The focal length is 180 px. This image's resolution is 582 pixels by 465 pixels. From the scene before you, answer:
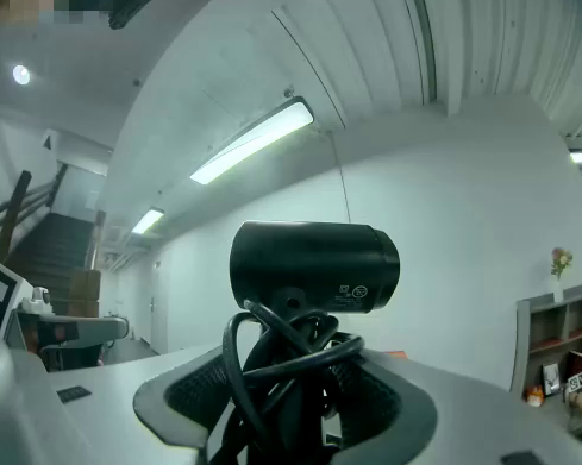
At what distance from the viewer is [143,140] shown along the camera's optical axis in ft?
4.36

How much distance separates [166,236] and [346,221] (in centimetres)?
324.9

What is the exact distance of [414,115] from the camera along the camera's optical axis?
1.19 metres

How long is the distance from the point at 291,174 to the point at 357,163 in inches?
24.52

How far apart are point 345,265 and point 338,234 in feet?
0.07

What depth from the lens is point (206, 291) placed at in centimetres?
191.4

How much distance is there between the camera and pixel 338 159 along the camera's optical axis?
4.777ft

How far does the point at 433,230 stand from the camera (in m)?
0.95

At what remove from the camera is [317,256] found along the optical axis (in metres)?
0.11

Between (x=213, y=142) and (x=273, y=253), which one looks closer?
(x=273, y=253)

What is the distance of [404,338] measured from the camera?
0.86 m

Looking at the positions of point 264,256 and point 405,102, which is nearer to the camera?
point 264,256

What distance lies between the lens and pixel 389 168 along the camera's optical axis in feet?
3.96

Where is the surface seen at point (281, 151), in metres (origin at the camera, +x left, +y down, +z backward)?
(0.094, -0.827, -1.770)

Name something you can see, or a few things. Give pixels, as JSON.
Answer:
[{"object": "coiled cord", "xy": [282, 372]}]

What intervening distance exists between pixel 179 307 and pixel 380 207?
2.73m

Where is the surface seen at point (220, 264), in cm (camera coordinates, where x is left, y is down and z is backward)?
(78.3, 35.0, -189.3)

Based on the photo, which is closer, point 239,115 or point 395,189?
point 395,189
